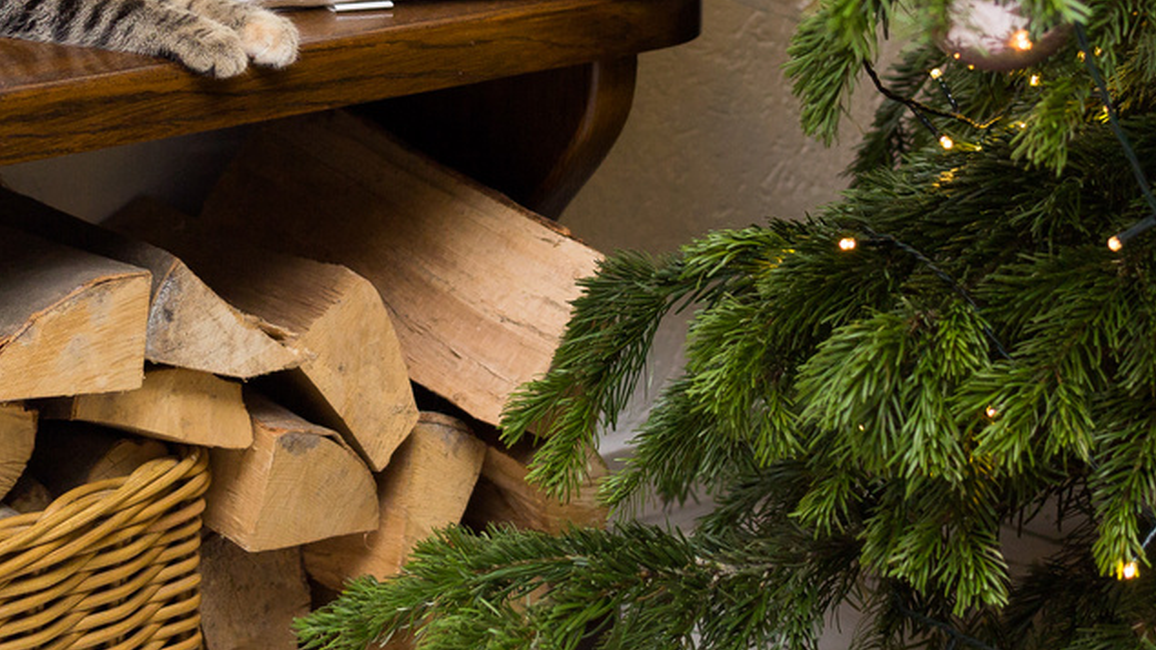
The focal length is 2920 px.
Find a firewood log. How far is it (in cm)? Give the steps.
Position in the image: (412, 250)
Endpoints: (246, 144), (556, 339)
Span in pixels = sqrt((556 - 246)^2 + (339 - 144)^2) = 366 px
True span: about 23.6 cm
Depth = focal length * true span / span in pixels = 2920 * 23.6 / 366 = 188.3 cm
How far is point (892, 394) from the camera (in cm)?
141.6
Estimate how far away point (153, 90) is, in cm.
159.1
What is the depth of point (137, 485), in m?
1.673
